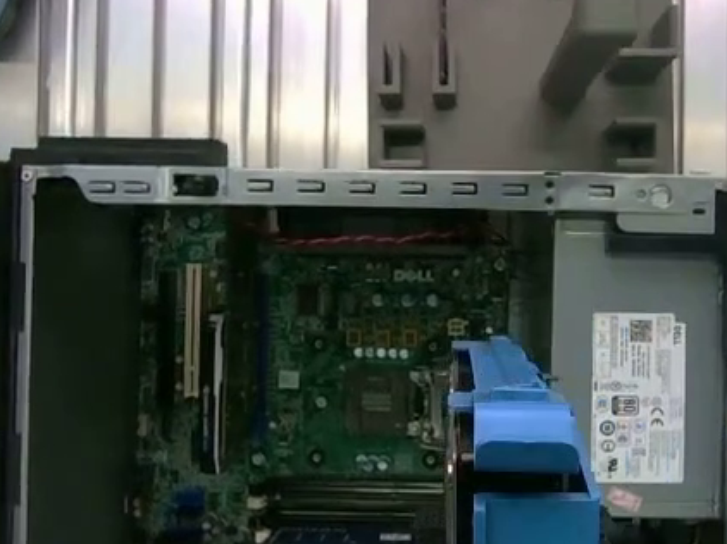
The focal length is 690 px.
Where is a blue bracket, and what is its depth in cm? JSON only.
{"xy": [538, 539], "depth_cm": 11.0}
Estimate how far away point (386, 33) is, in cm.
46.4
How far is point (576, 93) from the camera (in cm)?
45.0
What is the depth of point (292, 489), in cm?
44.3
